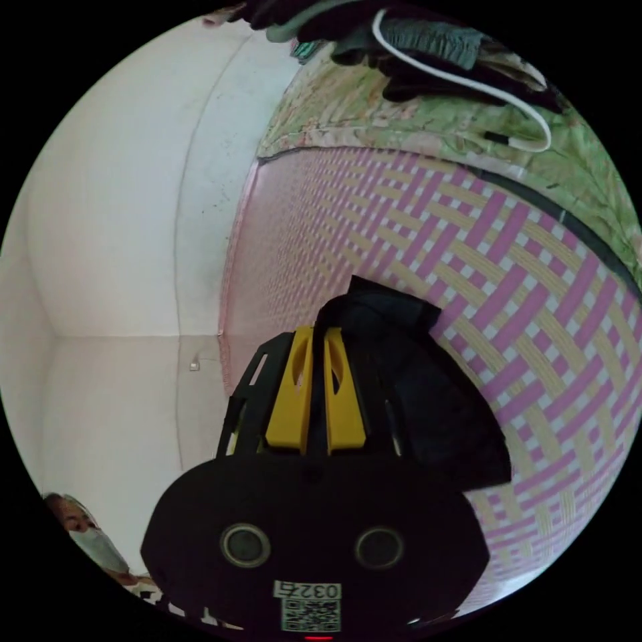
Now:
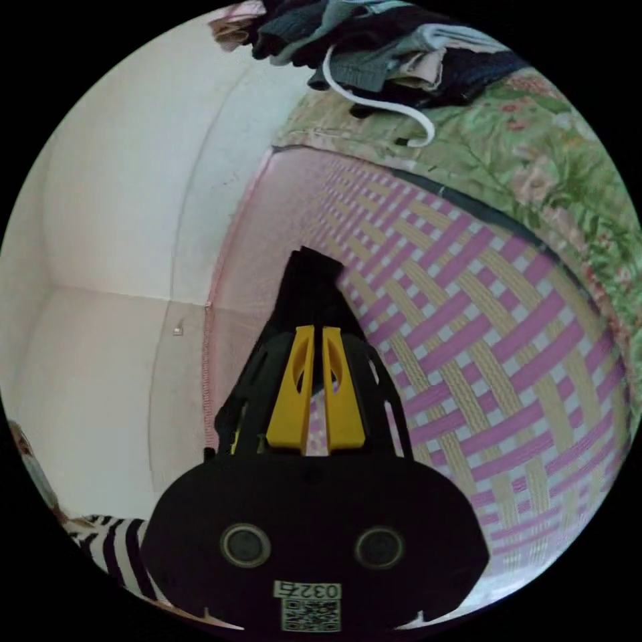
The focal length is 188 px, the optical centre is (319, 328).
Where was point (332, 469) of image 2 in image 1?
on the gripper
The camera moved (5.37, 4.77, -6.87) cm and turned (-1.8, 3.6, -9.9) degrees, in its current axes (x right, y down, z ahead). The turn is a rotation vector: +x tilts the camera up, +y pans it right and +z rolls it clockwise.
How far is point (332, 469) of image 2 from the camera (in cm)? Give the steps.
Same point in image 1: it moves with the camera, so can't triangulate
Depth: about 4.5 cm
